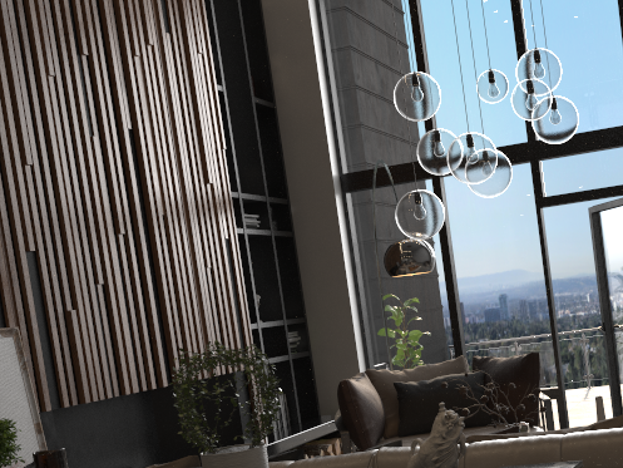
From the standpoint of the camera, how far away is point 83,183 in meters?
6.57

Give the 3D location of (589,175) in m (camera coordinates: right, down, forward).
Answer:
(2.29, -0.49, 9.03)

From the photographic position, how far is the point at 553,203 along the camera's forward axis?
29.6 feet

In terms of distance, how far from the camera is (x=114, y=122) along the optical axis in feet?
23.1

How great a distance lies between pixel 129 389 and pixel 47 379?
0.78 m

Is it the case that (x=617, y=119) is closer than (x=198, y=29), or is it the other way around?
(x=198, y=29)

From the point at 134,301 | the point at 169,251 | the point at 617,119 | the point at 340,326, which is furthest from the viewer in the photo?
the point at 340,326

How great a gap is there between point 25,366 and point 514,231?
15.7 ft

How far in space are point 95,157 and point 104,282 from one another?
0.73 meters

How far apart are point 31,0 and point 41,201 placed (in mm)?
1104

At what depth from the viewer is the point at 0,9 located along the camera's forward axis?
616cm

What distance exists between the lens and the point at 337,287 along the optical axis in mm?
9556

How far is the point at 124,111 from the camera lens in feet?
23.5

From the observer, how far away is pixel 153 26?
7.66 m

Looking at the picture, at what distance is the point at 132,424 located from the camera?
7.41 meters

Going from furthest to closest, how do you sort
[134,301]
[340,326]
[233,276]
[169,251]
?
[340,326]
[233,276]
[169,251]
[134,301]

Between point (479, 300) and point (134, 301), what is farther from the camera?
point (479, 300)

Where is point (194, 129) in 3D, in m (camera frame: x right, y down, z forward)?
(-0.79, -0.70, 7.96)

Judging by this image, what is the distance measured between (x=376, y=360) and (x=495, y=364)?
2.24m

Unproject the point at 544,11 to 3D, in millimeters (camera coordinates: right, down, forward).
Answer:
(1919, -1806, 9217)

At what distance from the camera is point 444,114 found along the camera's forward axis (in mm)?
9513

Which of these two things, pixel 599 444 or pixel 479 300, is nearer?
pixel 599 444

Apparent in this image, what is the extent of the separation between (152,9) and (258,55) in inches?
86.1
